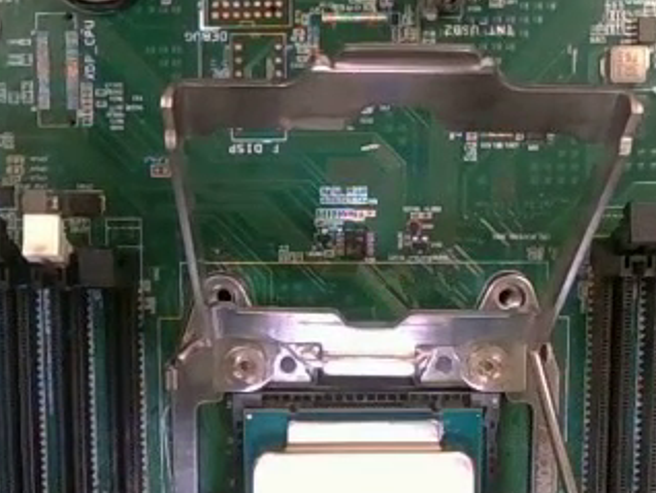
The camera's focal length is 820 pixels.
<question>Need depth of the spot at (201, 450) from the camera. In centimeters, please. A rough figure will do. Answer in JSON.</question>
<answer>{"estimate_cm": 16}</answer>
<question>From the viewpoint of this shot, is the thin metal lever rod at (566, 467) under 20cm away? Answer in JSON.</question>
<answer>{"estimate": true}</answer>
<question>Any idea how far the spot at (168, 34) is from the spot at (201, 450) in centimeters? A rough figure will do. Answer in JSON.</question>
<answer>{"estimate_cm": 8}</answer>
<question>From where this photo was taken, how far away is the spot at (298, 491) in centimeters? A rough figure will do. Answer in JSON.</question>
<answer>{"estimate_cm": 15}</answer>
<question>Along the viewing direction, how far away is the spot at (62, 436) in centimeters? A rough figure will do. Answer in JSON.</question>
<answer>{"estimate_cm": 16}</answer>
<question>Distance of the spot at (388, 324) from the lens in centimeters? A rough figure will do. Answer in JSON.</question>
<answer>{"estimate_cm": 15}</answer>
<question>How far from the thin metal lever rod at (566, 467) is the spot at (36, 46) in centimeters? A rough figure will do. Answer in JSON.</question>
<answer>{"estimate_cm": 13}</answer>
